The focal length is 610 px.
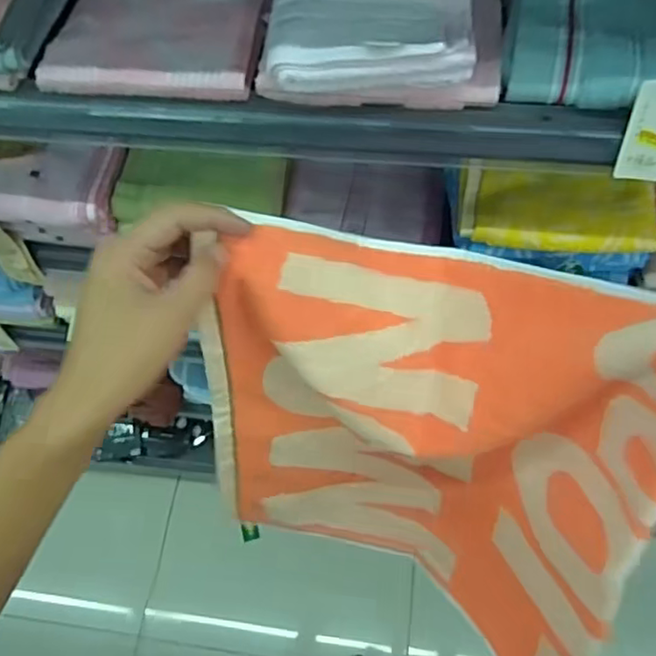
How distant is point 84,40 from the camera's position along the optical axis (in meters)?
0.536

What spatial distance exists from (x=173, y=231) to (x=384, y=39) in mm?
227

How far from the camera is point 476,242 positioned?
62.7 cm

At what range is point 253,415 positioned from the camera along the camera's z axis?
1.590 feet

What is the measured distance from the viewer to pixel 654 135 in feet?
1.510

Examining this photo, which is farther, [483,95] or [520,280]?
[483,95]

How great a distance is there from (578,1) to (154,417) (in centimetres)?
110.1

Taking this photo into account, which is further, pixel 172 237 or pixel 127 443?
pixel 127 443

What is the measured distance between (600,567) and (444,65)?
13.79 inches

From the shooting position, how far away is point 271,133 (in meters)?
0.645

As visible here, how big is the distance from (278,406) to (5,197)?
42.8 cm

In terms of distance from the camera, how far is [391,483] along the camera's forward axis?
534mm

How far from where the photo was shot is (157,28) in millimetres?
538

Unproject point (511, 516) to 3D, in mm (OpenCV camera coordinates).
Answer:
(137, 138, 457)

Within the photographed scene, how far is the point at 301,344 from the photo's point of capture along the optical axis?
1.285 feet

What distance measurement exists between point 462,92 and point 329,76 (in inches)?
4.22

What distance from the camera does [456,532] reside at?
51.9 cm

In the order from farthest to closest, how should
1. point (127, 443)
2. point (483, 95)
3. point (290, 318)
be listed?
point (127, 443) → point (483, 95) → point (290, 318)

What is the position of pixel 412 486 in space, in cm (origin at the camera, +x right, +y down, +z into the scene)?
(7.4, 13.3, 52.7)

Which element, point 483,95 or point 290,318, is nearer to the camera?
point 290,318

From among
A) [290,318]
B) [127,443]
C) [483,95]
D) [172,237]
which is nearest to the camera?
[172,237]

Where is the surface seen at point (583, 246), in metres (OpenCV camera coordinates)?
(0.254, -0.084, 0.599)

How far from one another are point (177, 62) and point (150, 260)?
0.270 metres
